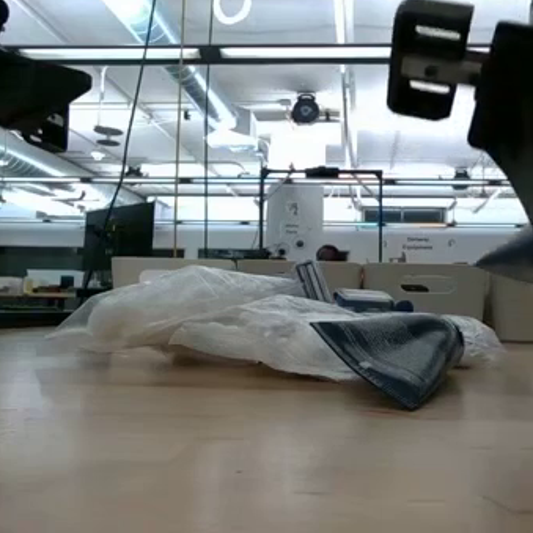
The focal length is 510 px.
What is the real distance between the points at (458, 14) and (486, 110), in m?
0.044
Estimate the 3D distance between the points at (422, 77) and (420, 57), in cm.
0.9
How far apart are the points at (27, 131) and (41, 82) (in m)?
0.060
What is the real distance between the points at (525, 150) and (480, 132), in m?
0.044
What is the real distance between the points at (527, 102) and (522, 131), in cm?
1.5
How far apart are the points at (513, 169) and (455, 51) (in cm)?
6.7
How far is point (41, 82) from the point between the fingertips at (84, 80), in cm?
2.8
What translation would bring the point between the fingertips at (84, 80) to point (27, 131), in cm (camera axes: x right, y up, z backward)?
-6.0, -3.0, -3.0
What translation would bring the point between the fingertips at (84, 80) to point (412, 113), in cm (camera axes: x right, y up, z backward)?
22.6, -5.5, 11.5
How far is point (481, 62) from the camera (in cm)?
23.1
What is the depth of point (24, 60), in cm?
36.5
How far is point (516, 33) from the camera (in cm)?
22.4
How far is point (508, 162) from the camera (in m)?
0.225
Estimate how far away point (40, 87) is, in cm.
36.6
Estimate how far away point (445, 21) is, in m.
0.216
